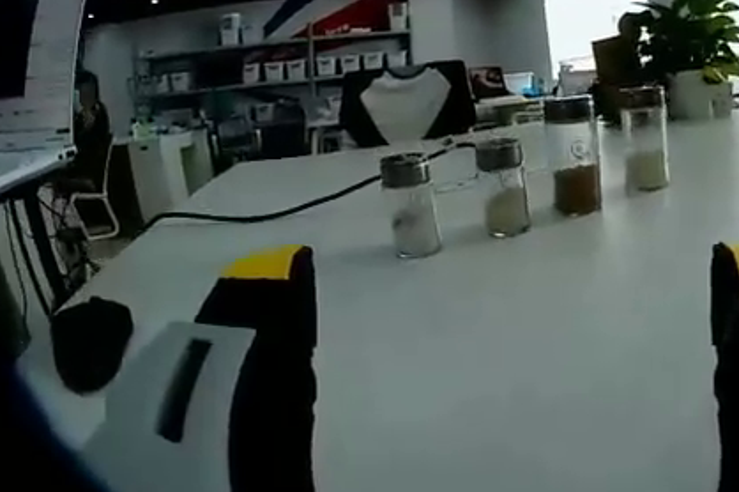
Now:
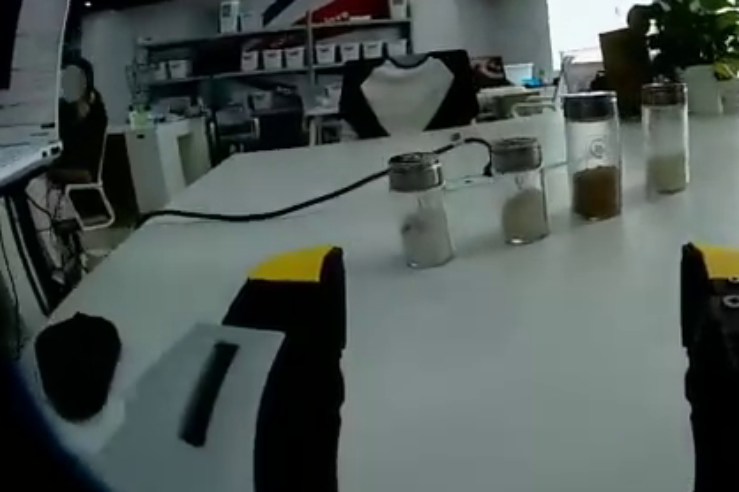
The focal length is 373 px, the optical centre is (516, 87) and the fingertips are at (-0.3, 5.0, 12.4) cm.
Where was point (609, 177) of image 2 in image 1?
[588, 175]
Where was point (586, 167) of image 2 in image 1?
[567, 166]
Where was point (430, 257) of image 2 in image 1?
[419, 248]
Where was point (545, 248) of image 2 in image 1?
[526, 241]
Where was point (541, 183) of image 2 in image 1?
[523, 180]
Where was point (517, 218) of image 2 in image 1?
[499, 213]
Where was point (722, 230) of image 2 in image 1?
[707, 226]
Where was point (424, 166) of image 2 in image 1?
[412, 165]
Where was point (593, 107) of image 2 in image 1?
[571, 109]
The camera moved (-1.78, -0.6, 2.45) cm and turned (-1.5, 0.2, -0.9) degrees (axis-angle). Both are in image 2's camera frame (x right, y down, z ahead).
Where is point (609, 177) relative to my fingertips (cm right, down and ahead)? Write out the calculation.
In image 1: (588, 175)
Lens distortion: small
Without the rotation = (588, 175) rotated by (1.5, -0.2, 0.9) degrees = (585, 166)
Parallax in x = 585 − 609 = -24 px
Pixels from centre = 585 − 516 = 69 px
Depth = (focal length × move right − pixels from centre × move ahead) / parallax = (373 × (-1.78) − 69 × 2.45) / (-24) = (-663.94 − 169.05) / (-24) = -832.99 / (-24) = 34.7 cm
Right of the camera ≈ 9.0 cm
Down from the camera ≈ 8.8 cm
Offset = (right, down, depth) − fingertips = (9.0, 8.8, 34.7) − (-0.3, 5.0, 12.4) = (9.3, 3.8, 22.3) cm
Would closing now pinch that exact spot? no
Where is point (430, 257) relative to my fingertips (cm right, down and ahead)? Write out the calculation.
In image 1: (419, 248)
Lens distortion: large, but it mostly cancels out here
Without the rotation = (419, 248) rotated by (1.5, -0.2, 0.9) degrees = (416, 235)
Parallax in y = 235 − 257 = -22 px
Pixels from centre = 235 − 87 = 148 px
Depth = (focal length × move down − pixels from centre × move ahead) / parallax = (373 × (-0.6) − 148 × 2.45) / (-22) = (-223.8 − 362.6) / (-22) = -586.4 / (-22) = 26.7 cm
Right of the camera ≈ -6.8 cm
Down from the camera ≈ 13.4 cm
Offset = (right, down, depth) − fingertips = (-6.8, 13.4, 26.7) − (-0.3, 5.0, 12.4) = (-6.5, 8.4, 14.3) cm
Would closing now pinch that exact spot? no
